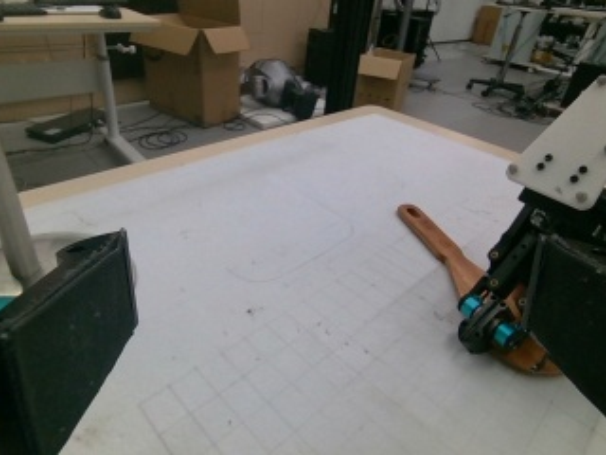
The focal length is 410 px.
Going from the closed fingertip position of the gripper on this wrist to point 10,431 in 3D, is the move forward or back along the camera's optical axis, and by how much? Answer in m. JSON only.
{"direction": "back", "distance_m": 0.060}

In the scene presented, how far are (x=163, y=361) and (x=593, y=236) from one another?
11.18 inches

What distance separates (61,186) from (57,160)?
162.3cm

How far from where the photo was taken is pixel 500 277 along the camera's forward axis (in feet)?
0.957

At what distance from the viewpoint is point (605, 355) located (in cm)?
7.1

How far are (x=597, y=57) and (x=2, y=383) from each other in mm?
4292

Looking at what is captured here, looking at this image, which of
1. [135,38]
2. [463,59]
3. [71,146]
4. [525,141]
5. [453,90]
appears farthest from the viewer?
[463,59]

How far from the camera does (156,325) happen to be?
0.288 meters

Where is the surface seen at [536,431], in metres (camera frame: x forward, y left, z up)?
(0.250, -0.140, -0.122)

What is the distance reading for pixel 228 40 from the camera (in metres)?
2.102

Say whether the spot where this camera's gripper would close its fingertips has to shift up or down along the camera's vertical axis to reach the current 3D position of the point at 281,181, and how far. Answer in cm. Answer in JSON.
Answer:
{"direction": "up", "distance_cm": 6.3}

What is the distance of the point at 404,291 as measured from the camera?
0.346 metres

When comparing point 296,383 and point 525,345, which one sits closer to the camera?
point 296,383

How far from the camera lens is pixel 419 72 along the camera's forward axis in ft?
12.641

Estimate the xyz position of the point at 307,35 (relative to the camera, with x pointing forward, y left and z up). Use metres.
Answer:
(3.198, -0.034, 1.499)

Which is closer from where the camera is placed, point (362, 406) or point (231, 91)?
point (362, 406)

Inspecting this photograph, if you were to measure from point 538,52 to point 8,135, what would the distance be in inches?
166.89

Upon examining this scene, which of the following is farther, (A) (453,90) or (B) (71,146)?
(A) (453,90)

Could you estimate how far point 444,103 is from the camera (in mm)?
3235

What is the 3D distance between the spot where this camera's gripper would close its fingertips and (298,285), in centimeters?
22.8

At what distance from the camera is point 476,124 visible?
2887 millimetres

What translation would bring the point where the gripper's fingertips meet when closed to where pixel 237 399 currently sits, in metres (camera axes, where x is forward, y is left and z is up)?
(0.132, 0.045, -0.096)

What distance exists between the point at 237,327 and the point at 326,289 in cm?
8.2

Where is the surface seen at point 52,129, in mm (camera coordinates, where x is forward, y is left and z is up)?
(1974, 1240, 482)

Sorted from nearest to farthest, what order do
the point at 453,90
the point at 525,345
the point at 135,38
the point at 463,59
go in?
the point at 525,345 → the point at 135,38 → the point at 453,90 → the point at 463,59

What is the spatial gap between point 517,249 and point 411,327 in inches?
3.66

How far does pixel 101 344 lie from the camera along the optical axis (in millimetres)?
73
